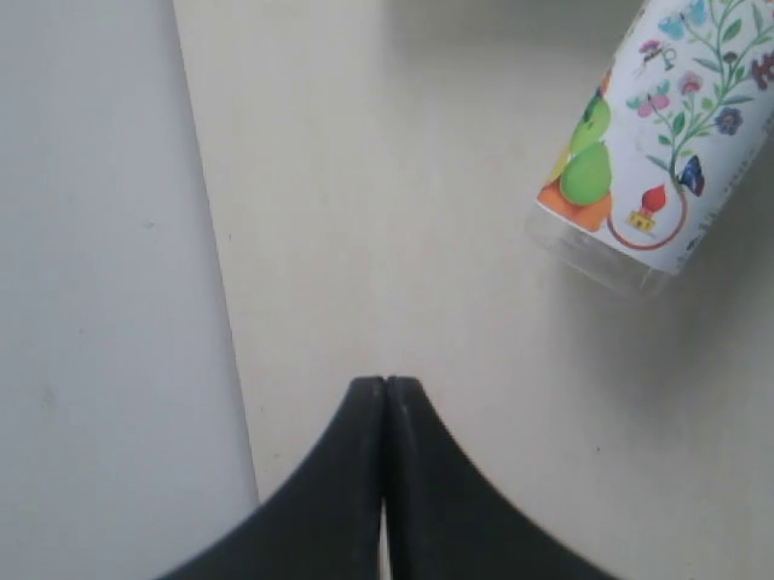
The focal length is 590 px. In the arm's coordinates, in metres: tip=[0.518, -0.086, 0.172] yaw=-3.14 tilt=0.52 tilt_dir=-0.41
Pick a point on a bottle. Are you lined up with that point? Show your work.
Bottle: at (675, 123)
Spot straight below the gripper: (576, 274)
Error right in the picture ≈ 0.041 m
Error up in the picture ≈ 0.066 m
Picture right, in the arm's axes = (cos(yaw), sin(yaw)) = (cos(-3.14), sin(-3.14)) = (-1.000, -0.002)
Picture up, in the arm's axes = (-sin(yaw), cos(yaw)) = (0.002, -1.000)
Move = error right × picture right + error up × picture up = 0.041 × (-1.000, -0.002) + 0.066 × (0.002, -1.000) = (-0.041, -0.066) m
Target = tip + move = (0.518, -0.086) + (-0.041, -0.066) = (0.477, -0.152) m
Distance to move = √((-0.041)² + (-0.066)²) = 0.078 m
Lined up (within 0.02 m)? 0.078 ≥ 0.02, so no
